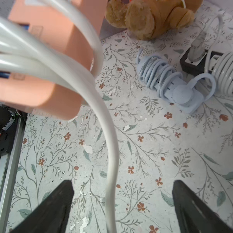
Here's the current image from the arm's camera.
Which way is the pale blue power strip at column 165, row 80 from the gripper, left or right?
Hmm, right.

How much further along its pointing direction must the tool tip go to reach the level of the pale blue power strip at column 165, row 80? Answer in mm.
210 mm along the approach axis.

